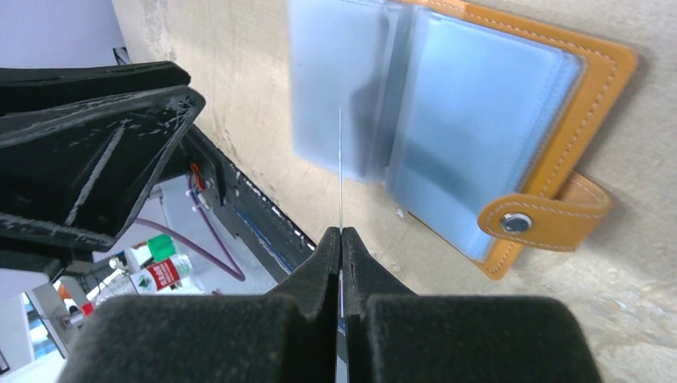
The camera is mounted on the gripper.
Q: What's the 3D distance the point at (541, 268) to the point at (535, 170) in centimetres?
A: 5.1 cm
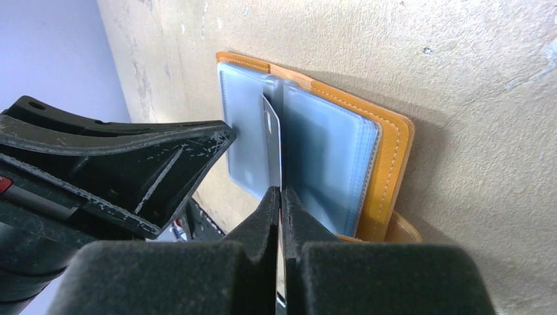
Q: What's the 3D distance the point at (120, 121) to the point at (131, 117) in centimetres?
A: 8.2 cm
